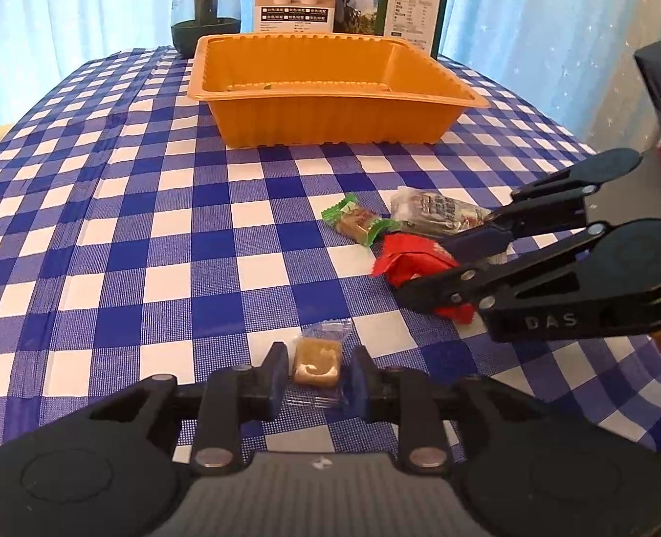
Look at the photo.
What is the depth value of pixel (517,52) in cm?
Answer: 77.2 centimetres
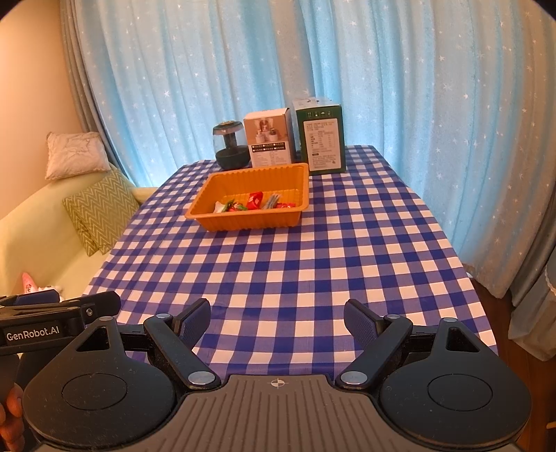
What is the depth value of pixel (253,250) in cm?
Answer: 52.7 centimetres
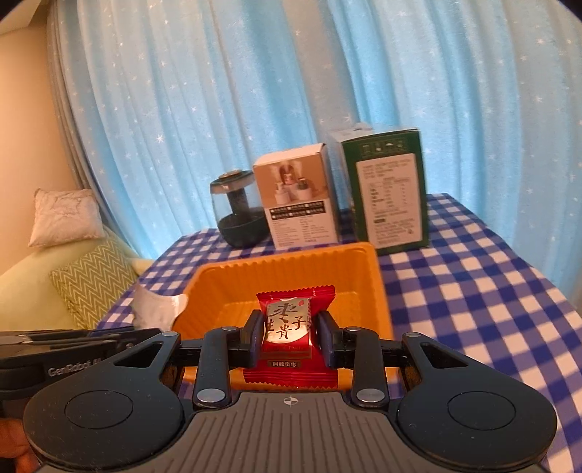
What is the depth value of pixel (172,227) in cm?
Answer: 118.6 centimetres
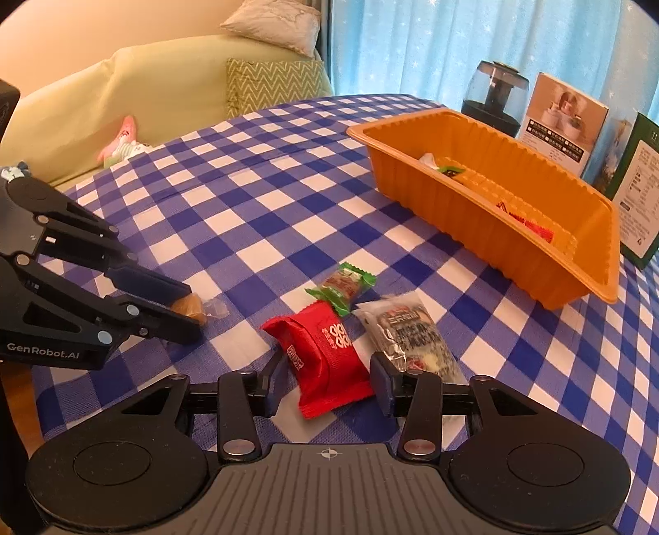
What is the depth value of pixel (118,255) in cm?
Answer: 15.0 centimetres
